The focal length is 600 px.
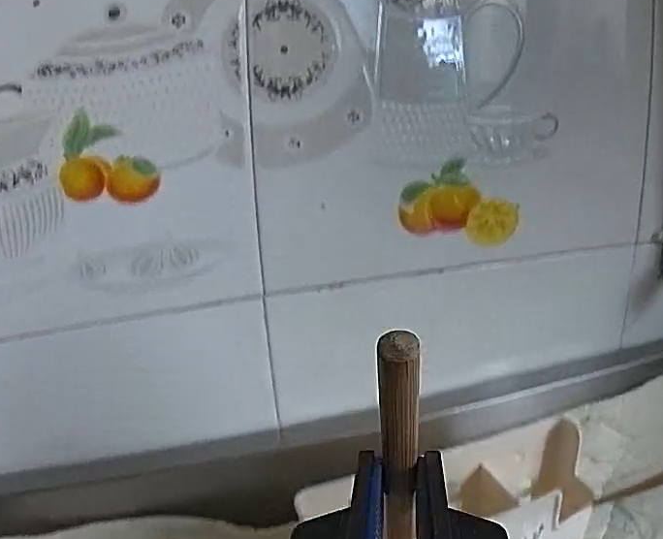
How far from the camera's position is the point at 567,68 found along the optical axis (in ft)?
1.364

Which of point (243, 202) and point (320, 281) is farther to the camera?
point (320, 281)

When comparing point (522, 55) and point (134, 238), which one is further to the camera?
point (522, 55)

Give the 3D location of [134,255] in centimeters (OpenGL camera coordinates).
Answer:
(-13.0, 1.1, -37.8)

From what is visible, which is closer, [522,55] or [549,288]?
[522,55]

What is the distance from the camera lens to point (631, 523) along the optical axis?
1.467 feet

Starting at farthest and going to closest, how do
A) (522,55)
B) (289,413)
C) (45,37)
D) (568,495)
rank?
1. (289,413)
2. (522,55)
3. (568,495)
4. (45,37)

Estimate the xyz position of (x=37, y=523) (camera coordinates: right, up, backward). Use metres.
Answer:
(-0.231, -0.186, -0.388)

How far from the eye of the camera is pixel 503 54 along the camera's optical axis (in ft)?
1.313

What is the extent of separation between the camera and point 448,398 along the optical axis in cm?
47.5

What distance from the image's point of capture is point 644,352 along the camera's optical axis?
1.713 feet

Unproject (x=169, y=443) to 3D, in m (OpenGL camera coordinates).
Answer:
(-0.126, -0.129, -0.429)

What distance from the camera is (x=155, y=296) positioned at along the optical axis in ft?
1.285

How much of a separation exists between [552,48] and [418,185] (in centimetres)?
14.9

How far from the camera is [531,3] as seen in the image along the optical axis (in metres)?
0.391

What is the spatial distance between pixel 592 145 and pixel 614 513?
327 mm

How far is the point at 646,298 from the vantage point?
51.8cm

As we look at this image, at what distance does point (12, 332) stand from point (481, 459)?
1.085ft

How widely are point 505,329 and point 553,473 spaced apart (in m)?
0.136

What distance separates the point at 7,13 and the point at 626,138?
0.472m

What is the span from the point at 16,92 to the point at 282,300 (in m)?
0.230

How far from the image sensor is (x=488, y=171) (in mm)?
428

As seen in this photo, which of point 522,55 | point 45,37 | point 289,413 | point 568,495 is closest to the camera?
point 45,37
